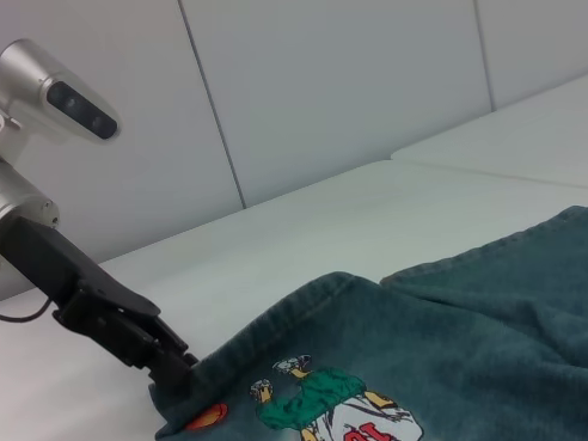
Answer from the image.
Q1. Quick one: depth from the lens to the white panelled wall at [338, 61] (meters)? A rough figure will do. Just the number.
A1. 0.94

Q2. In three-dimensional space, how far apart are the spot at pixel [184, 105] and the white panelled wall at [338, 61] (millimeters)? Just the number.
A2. 208

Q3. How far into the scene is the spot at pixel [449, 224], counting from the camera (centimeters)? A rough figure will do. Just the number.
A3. 66

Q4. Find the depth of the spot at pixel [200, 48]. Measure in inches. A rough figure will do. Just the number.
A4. 34

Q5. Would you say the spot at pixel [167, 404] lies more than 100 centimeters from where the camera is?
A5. no

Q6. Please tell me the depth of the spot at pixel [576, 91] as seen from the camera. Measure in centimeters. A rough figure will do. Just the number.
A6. 101

